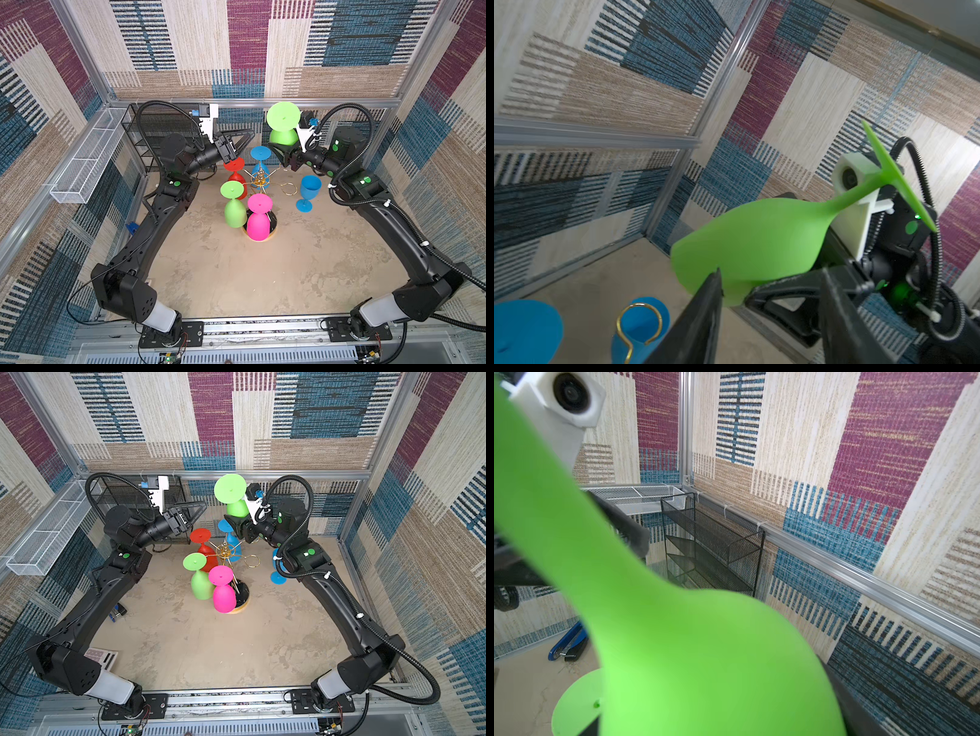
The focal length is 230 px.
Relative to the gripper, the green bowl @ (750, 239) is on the left.
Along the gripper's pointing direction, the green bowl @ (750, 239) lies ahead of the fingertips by six centimetres.
